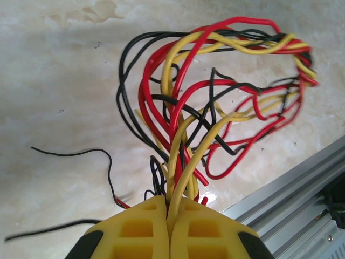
| depth at pixel column 80, row 65 | 225 millimetres. |
| distance pixel column 239, row 124 to pixel column 224, row 15 | 167 millimetres. |
| pixel column 313, row 43 observed depth | 397 millimetres. |
